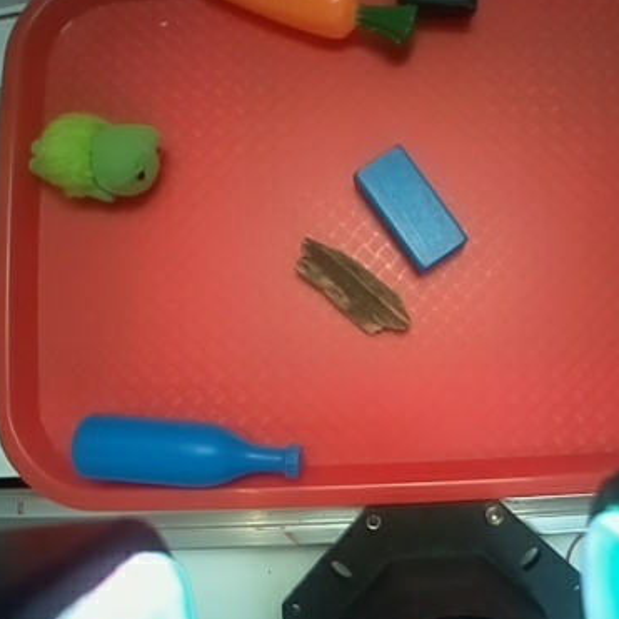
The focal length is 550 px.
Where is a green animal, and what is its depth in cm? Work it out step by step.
Position in the image: (90, 157)
Endpoints: (89, 196), (102, 118)
Span in the image = sqrt((102 - 89)**2 + (196 - 118)**2) = 79 px
Real span ~ 4.0 cm
Depth = focal length * real span / span in the image = 550 * 4.0 / 79 = 27.8 cm
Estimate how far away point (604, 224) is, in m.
0.286
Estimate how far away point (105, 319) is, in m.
0.282
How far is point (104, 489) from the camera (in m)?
0.269
